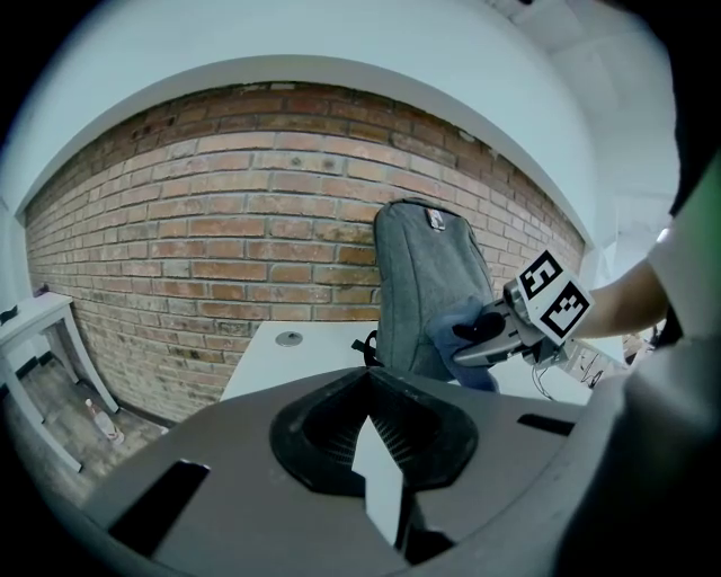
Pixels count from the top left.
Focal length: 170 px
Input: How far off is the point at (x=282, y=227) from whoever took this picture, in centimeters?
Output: Roughly 39.8cm.
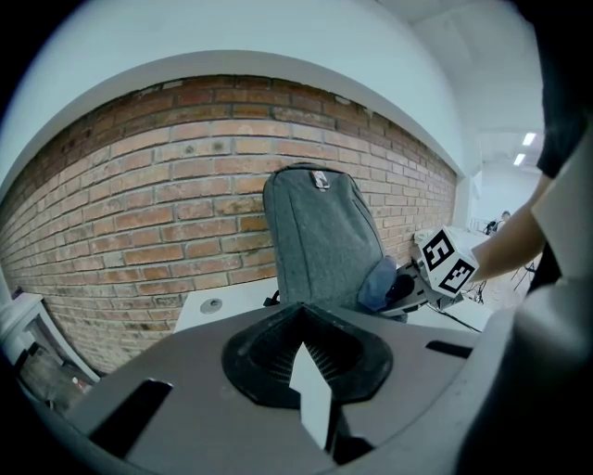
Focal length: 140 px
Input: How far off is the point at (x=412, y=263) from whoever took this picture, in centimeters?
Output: Roughly 22.0cm.
